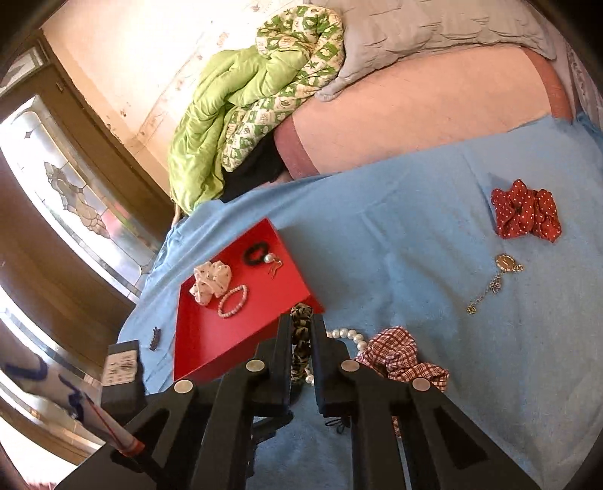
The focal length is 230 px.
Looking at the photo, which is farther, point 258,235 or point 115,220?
point 115,220

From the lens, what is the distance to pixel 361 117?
410 mm

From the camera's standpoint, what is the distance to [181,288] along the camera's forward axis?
17.30 inches

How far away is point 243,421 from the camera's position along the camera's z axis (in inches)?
2.06

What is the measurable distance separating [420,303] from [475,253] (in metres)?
0.085

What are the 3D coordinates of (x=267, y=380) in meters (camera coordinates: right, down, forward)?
(-0.011, 0.042, 0.073)

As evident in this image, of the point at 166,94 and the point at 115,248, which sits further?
the point at 115,248

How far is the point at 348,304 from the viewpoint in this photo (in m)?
0.253

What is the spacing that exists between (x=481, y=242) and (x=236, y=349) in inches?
12.12

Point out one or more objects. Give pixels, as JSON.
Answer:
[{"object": "gold chain pendant", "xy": [498, 279]}]

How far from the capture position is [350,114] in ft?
1.370

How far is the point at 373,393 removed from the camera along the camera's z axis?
0.201 ft

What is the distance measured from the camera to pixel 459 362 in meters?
0.144

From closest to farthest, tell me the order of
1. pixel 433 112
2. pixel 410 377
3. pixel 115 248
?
pixel 410 377
pixel 433 112
pixel 115 248

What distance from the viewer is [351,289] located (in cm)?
26.5

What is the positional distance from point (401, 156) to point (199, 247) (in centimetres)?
53.6

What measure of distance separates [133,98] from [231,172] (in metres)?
0.852

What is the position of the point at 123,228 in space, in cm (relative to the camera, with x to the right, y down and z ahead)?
(-89.0, -16.0, 93.2)
